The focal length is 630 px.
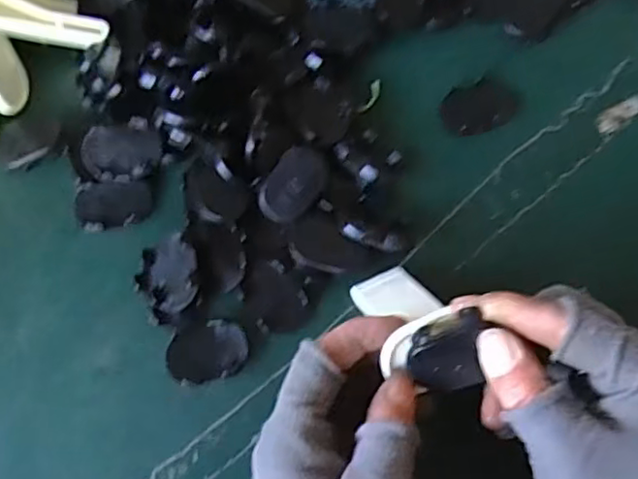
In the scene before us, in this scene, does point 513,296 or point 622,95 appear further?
point 622,95

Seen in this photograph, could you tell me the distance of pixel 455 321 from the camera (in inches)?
10.58

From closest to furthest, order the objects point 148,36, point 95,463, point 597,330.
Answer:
1. point 597,330
2. point 95,463
3. point 148,36

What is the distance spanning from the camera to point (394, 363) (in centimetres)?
27.7

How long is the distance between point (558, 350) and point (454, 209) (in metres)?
0.123

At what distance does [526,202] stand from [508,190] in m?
0.012

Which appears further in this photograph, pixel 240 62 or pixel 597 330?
pixel 240 62

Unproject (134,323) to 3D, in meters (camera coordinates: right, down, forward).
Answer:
(-0.100, 0.045, 0.342)

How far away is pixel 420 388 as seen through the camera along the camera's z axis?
280mm

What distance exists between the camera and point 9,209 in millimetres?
374

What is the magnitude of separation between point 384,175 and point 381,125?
0.105 feet

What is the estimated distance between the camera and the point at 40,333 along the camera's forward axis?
34.8 cm

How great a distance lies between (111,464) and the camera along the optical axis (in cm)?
32.3

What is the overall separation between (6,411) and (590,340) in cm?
29.1

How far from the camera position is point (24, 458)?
32.9cm

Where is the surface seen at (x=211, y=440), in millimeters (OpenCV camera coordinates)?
(-55, 103, 325)

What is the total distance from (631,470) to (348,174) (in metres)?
0.199

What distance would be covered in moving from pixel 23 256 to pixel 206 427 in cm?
14.7

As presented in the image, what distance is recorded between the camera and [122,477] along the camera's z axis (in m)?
0.322

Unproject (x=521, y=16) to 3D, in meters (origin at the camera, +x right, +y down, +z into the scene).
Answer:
(0.127, -0.140, 0.399)

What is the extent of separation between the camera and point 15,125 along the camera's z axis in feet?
1.272

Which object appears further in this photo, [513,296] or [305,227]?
[305,227]

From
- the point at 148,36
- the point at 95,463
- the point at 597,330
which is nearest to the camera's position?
the point at 597,330
